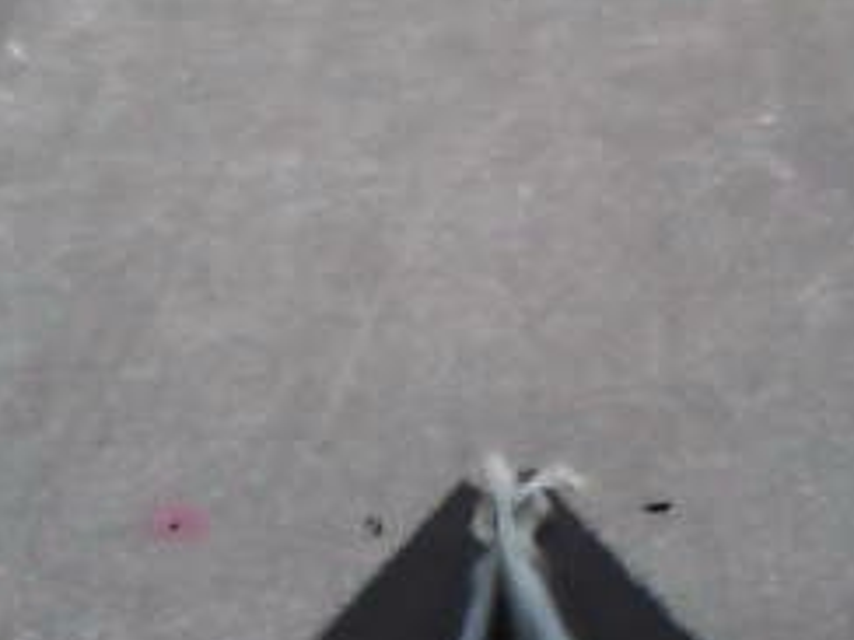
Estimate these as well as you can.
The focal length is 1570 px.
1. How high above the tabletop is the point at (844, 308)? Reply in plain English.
Relative to the tabletop, the height of the point at (844, 308) is 0mm.
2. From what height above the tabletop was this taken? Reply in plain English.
The camera is 210mm above the tabletop.
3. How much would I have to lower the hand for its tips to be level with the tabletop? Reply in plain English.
To bring its tips level with the tabletop, the hand must descend 116mm.
